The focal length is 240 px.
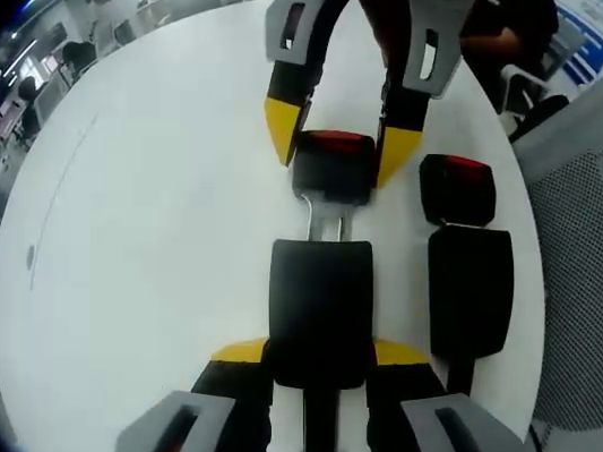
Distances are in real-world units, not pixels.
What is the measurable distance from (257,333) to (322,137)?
0.396 feet

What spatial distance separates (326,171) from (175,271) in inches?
4.43

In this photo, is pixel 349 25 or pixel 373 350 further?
pixel 349 25

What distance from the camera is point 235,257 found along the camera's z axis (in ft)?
0.46

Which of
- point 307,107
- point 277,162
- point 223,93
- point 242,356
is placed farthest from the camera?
point 223,93

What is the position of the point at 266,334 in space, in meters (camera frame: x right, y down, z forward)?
(-0.020, 0.060, 0.122)

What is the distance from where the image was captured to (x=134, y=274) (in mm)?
137

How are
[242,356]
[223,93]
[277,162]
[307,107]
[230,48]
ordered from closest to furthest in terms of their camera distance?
[242,356] → [307,107] → [277,162] → [223,93] → [230,48]

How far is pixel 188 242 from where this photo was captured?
14.4 cm

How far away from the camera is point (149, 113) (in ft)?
0.67

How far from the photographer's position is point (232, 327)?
0.409ft

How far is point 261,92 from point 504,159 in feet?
0.76

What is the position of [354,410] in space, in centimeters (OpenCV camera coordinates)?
(2.8, 10.2, 10.3)

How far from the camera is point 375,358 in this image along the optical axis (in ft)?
0.27

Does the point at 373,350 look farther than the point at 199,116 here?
No

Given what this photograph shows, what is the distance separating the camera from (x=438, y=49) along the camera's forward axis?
0.08m

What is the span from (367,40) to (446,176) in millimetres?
240

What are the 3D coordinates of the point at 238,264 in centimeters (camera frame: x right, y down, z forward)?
(-3.8, 2.3, 13.8)

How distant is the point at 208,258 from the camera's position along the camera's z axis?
14.0 centimetres

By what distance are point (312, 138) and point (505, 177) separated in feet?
0.55

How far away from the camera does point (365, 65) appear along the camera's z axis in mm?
207

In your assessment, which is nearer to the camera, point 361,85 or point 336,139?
point 336,139

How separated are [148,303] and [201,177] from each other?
3.76 inches
